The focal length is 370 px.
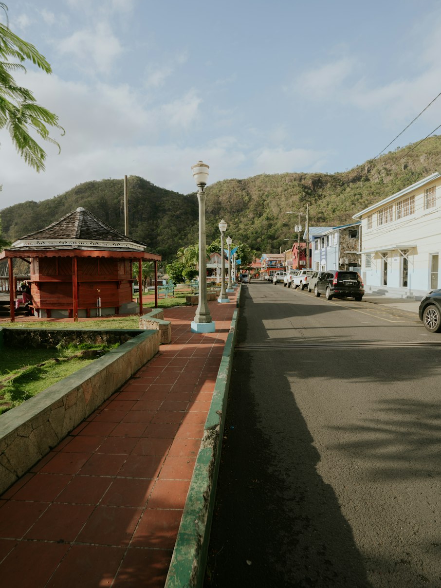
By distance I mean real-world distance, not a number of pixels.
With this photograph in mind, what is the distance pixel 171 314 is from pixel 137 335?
21.7ft

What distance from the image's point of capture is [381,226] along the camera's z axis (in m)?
28.5

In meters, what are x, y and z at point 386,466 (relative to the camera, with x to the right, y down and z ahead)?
(1.55, 1.60, 3.52)

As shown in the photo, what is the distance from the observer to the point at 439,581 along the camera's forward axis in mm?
2213

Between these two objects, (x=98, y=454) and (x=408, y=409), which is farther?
(x=408, y=409)

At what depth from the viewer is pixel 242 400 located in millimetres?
5311

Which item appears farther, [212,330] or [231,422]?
[212,330]

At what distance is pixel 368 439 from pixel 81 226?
13.2 meters

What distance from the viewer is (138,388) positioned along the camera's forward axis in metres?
5.37

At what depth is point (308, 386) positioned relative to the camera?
591 centimetres

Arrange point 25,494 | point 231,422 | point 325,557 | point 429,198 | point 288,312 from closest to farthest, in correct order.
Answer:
1. point 325,557
2. point 25,494
3. point 231,422
4. point 288,312
5. point 429,198

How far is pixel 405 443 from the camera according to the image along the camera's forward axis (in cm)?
395

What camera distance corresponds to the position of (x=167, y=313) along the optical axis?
1430cm

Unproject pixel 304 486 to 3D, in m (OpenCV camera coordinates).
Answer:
(0.72, 1.65, 3.22)

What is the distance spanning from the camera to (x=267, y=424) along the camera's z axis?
4.51 metres

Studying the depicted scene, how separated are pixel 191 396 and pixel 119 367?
1163 millimetres

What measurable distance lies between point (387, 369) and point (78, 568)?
20.0ft

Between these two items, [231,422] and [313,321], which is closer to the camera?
[231,422]

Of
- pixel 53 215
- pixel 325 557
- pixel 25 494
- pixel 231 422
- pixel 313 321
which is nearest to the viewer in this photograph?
pixel 325 557

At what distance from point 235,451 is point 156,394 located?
1685mm

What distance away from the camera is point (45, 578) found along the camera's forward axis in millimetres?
2057

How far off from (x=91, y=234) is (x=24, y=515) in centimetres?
1262

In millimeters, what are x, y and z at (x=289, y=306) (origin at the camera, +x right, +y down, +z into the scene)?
(3444, 646, 18735)
